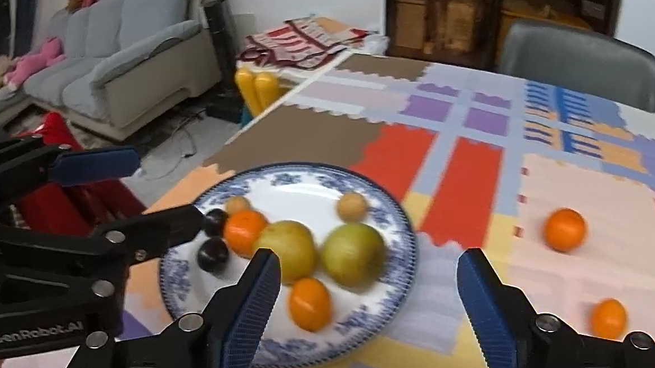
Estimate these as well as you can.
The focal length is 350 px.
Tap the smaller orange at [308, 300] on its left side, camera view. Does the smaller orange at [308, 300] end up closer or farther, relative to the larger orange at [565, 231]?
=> closer
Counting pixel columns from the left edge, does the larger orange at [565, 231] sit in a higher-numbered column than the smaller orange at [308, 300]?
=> yes
